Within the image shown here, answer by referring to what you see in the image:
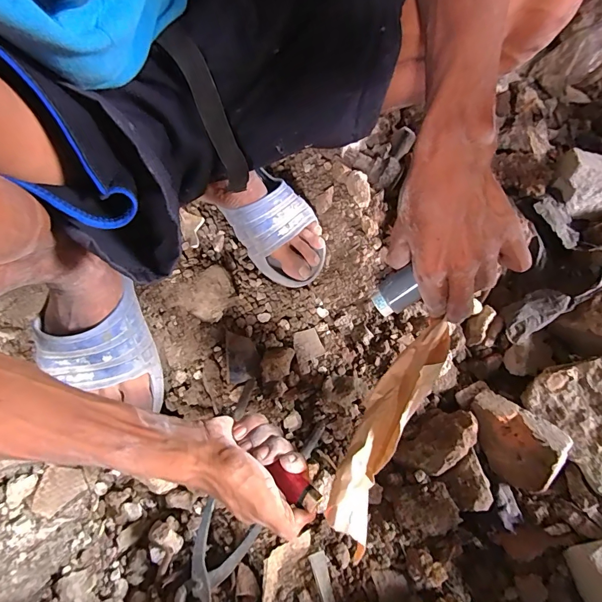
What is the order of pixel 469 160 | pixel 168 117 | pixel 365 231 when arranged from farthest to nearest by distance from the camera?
pixel 365 231
pixel 168 117
pixel 469 160

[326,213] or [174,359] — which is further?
[326,213]

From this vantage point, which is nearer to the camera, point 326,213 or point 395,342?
point 395,342

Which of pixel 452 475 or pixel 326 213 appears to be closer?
pixel 452 475

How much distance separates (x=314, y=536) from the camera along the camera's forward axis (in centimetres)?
41.9

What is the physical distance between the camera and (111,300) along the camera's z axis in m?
0.400

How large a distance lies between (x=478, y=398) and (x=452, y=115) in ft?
1.140

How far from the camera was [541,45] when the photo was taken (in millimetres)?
325

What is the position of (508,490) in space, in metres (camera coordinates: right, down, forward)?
(0.255, 0.232, 0.463)

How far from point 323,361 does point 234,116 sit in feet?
1.003

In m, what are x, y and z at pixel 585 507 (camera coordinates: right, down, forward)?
(0.323, 0.235, 0.430)

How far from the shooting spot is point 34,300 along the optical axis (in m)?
0.465

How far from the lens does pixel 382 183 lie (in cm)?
53.9

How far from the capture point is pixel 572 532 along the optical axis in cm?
43.5

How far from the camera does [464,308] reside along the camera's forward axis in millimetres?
325

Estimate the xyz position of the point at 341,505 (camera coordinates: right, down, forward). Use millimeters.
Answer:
(34, 173, 320)

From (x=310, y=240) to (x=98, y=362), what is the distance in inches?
12.03

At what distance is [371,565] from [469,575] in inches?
5.12

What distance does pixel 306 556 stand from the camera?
1.331ft

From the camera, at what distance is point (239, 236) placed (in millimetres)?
528

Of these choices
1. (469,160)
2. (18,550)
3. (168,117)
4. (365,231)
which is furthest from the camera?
(365,231)

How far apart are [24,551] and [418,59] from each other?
0.603m

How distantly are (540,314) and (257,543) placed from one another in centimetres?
43.5
